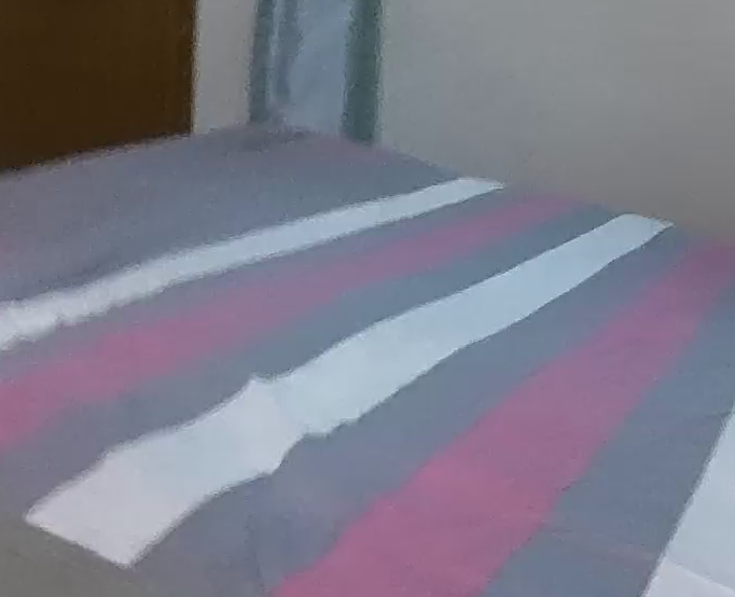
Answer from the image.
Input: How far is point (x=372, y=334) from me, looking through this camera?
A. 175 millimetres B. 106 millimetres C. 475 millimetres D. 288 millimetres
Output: C
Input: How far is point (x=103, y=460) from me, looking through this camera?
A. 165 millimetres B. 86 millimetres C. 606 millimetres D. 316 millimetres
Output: D
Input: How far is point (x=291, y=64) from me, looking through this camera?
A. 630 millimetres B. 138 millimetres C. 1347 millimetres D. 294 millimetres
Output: C
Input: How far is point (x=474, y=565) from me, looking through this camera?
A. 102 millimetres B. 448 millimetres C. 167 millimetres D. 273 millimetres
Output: D
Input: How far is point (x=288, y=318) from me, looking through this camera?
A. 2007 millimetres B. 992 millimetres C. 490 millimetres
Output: C
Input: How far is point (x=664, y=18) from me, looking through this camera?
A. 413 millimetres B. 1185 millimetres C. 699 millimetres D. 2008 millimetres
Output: B
